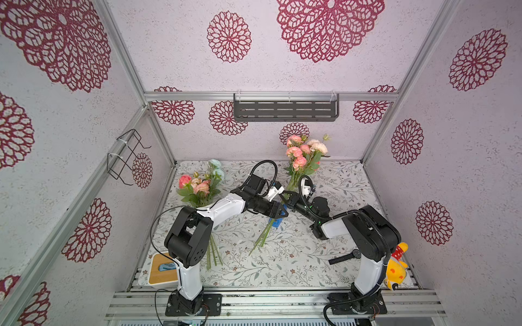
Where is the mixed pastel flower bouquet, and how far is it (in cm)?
(198, 190), 100.9 cm
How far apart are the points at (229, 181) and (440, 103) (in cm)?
98.2
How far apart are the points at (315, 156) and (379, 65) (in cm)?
46.9
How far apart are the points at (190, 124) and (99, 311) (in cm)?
87.4
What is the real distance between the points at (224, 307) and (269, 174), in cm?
68.8
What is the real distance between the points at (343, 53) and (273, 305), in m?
1.04
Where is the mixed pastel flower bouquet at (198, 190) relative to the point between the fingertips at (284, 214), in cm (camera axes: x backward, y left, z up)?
-14.4, 41.0, 9.6
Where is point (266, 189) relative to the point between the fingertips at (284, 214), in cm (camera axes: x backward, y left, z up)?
4.9, 7.8, 10.9
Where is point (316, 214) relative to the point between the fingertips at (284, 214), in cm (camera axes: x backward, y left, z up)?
11.4, -10.3, 2.1
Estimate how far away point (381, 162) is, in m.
1.13
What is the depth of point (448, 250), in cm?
73.4
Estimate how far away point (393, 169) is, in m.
1.02
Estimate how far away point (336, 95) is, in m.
0.93
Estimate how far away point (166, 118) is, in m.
1.05
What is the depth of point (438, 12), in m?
0.72
